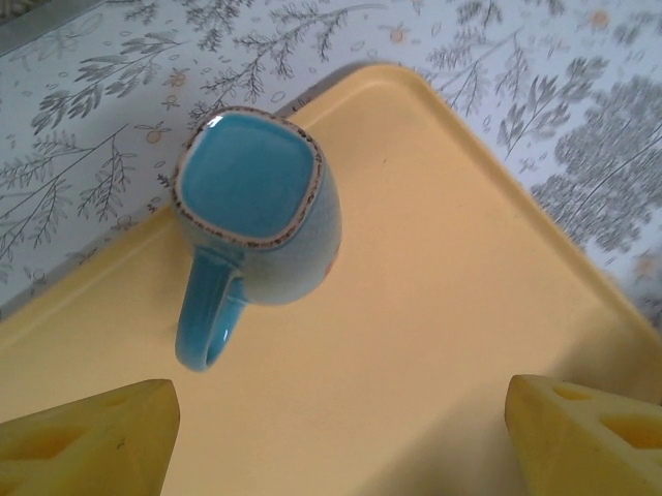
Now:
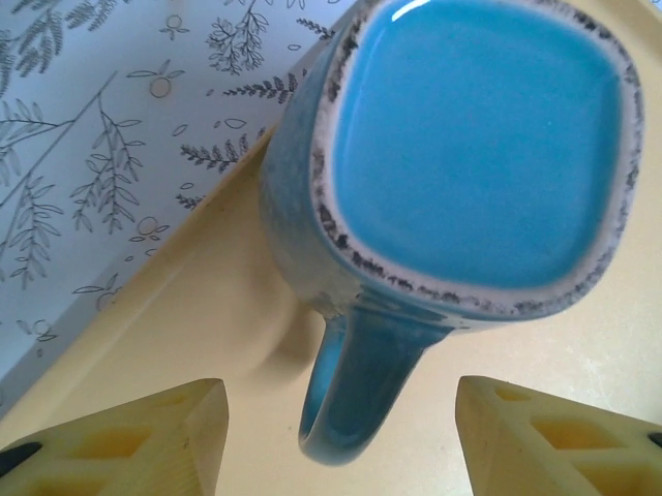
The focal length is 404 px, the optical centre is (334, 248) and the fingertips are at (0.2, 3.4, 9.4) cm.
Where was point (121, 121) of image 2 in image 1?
[124, 153]
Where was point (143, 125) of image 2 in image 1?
[137, 158]
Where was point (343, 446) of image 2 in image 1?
[197, 345]
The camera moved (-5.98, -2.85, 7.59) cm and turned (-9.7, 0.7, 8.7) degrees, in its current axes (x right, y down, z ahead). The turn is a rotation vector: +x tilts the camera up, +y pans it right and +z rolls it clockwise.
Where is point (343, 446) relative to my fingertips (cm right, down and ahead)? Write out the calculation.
Match in image 1: (197, 345)
Lens distortion: small
Corrected for the turn = (197, 345) rotated by (9.7, -0.7, -8.7) degrees = (206, 295)
Disparity in y = 295 - 446 = -151 px
Pixels from centre = 295 - 248 = 47 px
Depth = (focal length · move down - pixels from centre · move ahead) / disparity = (404 · (-2.85) - 47 · 7.59) / (-151) = (-1151.4 - 356.73) / (-151) = -1508.13 / (-151) = 10.0 cm
Right of the camera = (x - centre x) · depth / focal length = (343 - 334) · 10.0 / 404 = 0.2 cm
Down from the camera = (y - centre y) · depth / focal length = (446 - 248) · 10.0 / 404 = 4.9 cm
Offset = (right, down, depth) - fingertips = (0.2, 4.9, 10.0) - (0.2, 3.4, 9.4) = (0.0, 1.5, 0.6) cm
Between the fingers? maybe
